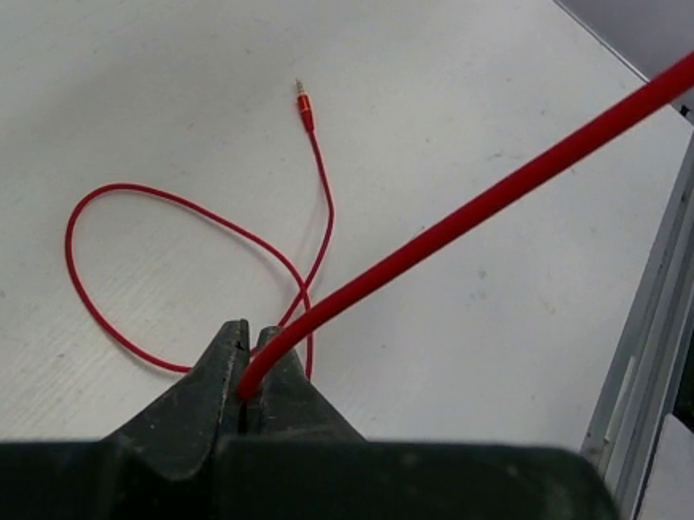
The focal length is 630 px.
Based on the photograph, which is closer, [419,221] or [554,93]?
[419,221]

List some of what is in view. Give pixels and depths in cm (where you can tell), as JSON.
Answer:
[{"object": "thin red cable", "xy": [497, 199]}, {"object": "plug", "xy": [303, 104], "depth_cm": 39.5}]

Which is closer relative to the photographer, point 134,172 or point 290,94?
point 134,172

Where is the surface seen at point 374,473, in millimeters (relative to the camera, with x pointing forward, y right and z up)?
(34, 1, -12)

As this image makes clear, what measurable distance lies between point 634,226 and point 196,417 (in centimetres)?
48.9

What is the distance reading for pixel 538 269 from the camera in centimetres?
43.6

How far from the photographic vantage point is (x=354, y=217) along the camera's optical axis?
380mm

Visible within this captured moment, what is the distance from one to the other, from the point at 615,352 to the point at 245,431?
0.400 meters

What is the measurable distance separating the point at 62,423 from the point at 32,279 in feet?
0.225

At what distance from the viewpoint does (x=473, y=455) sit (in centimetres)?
3.5

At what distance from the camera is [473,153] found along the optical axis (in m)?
0.458

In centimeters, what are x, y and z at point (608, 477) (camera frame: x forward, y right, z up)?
(39.1, 15.7, -13.2)

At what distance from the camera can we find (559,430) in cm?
38.3

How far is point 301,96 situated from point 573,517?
383 millimetres

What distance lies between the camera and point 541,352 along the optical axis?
40.5cm

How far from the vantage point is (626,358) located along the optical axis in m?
0.441

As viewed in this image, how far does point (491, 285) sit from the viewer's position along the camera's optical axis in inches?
16.08

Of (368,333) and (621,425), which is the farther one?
(621,425)
